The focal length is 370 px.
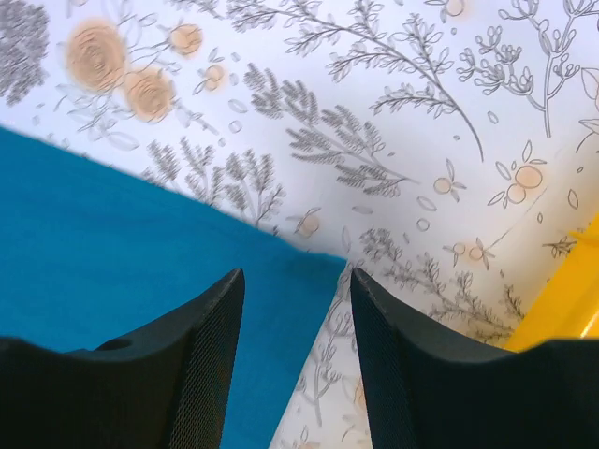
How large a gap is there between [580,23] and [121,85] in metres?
0.244

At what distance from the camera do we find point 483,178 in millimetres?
189

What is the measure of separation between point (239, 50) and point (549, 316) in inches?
8.06

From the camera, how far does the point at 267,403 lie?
222mm

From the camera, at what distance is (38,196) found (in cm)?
23.1

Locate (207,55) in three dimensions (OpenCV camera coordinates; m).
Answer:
(-0.052, -0.097, 0.206)

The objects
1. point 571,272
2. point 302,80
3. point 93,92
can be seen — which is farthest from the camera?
point 93,92

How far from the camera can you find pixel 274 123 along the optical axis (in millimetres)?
204

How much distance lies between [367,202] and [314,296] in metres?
0.061

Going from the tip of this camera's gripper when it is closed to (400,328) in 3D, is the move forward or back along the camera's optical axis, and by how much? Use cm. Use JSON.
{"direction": "back", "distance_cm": 6.4}

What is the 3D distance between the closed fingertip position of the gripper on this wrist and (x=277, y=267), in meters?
0.064

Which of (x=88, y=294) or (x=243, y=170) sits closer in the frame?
(x=243, y=170)

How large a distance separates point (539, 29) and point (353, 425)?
0.233 metres

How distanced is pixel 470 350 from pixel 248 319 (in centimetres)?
16.5

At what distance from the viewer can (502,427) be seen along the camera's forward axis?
0.045m

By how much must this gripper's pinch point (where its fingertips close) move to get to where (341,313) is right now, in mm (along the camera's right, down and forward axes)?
(25, 29, 60)

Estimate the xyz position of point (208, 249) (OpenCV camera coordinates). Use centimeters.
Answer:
(-5.4, 1.2, 21.8)

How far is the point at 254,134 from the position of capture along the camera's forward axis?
206 mm

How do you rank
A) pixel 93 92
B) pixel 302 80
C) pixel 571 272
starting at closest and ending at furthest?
1. pixel 571 272
2. pixel 302 80
3. pixel 93 92

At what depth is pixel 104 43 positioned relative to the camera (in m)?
0.215

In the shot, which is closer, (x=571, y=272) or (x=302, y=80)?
(x=571, y=272)

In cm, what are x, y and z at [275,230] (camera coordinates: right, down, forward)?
(-1.4, 0.1, 21.0)

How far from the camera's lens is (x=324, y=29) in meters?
0.194

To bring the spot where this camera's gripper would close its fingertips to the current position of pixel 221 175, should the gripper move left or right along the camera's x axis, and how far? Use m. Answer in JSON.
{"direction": "left", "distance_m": 0.044}

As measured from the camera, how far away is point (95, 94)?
8.63 inches

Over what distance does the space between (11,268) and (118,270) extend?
0.079 metres

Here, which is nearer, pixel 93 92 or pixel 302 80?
pixel 302 80
